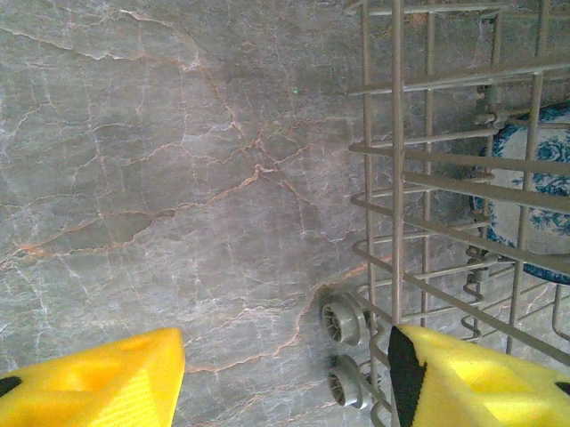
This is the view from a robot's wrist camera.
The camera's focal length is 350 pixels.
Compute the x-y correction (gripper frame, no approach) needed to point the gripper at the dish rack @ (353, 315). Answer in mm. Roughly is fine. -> 44 to the right, 85 down
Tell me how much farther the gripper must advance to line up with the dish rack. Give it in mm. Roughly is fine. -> 107
